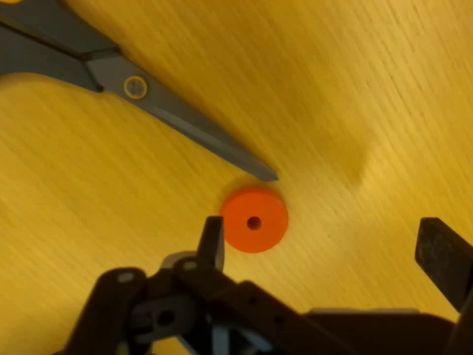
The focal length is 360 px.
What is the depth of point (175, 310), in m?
0.113
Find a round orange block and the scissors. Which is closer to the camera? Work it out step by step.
Round orange block: at (253, 212), depth ≈ 19.0 cm
Scissors: at (43, 42), depth ≈ 15.7 cm
Compare the depths: 15.7 < 19.0
Answer: scissors
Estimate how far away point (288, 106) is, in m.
0.179
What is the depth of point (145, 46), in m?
0.166
